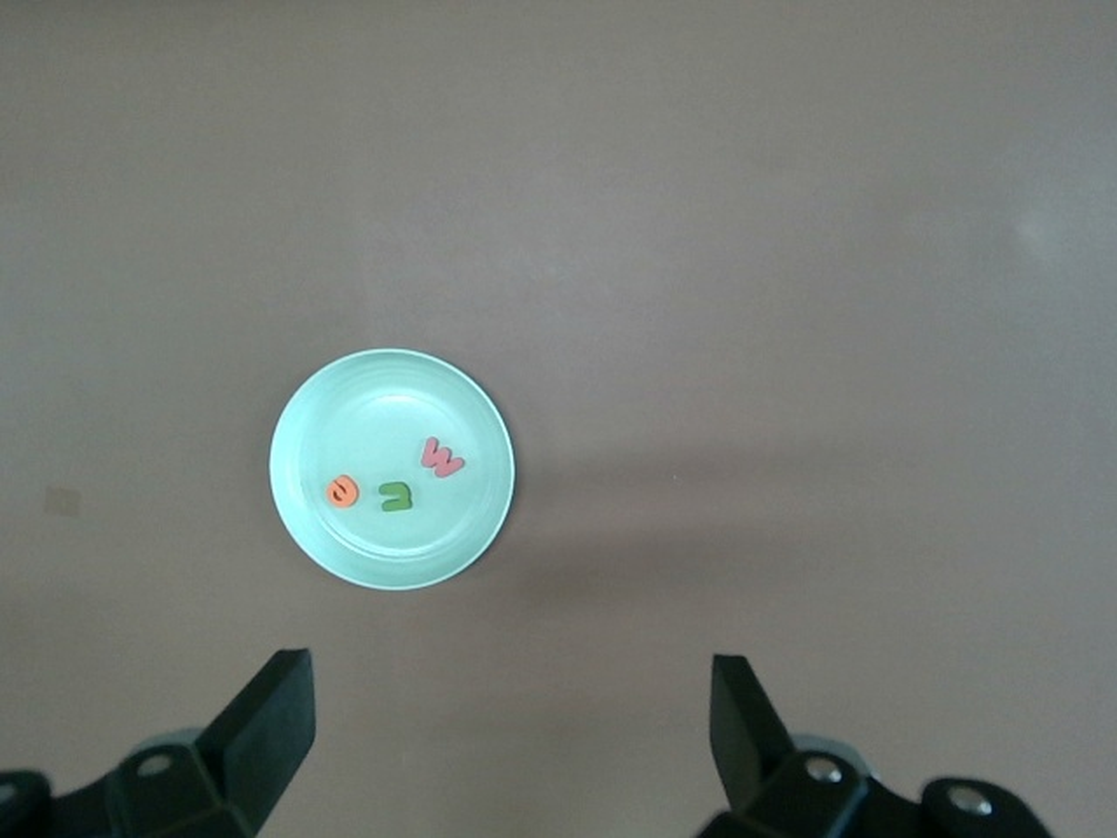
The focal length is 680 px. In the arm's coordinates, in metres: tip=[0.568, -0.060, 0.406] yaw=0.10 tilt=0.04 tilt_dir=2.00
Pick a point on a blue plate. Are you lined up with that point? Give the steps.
Blue plate: pixel (393, 467)
Where the gripper would land: (552, 457)
Gap right in the picture ≈ -0.132 m
Gap up in the picture ≈ -0.007 m
Picture right, in the arm's axes = (cos(yaw), sin(yaw)) = (cos(0.10), sin(0.10)) = (0.995, 0.100)
Picture up, in the arm's axes = (-sin(yaw), cos(yaw)) = (-0.100, 0.995)
Move = gap right · picture right + gap up · picture up = -0.132 · (0.995, 0.100) + (-0.007) · (-0.100, 0.995) = (-0.131, -0.020) m
Target = tip + move = (0.568, -0.060) + (-0.131, -0.020) = (0.437, -0.080) m
Length of the move = √((-0.131)² + (-0.020)²) = 0.133 m
Lined up (within 0.02 m)? 0.133 ≥ 0.02, so no
